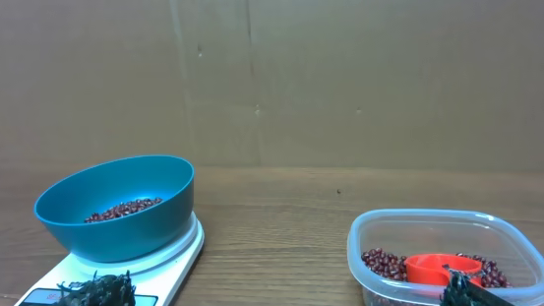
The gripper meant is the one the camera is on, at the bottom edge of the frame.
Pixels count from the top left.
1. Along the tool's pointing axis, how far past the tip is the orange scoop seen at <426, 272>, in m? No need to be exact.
Approx. 0.14m.
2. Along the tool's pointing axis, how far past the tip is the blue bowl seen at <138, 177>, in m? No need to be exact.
Approx. 0.32m.
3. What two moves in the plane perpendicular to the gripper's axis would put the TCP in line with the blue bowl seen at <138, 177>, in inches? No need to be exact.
The sideways and vertical offset from the gripper's axis to the blue bowl seen at <138, 177> is 8in left and 4in down.
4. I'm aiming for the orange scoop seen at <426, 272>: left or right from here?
Right for the orange scoop seen at <426, 272>.
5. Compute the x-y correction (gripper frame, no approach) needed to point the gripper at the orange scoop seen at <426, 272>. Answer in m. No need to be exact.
To center the orange scoop seen at <426, 272> on the tool axis, the gripper moves 0.12m right and 0.12m down.
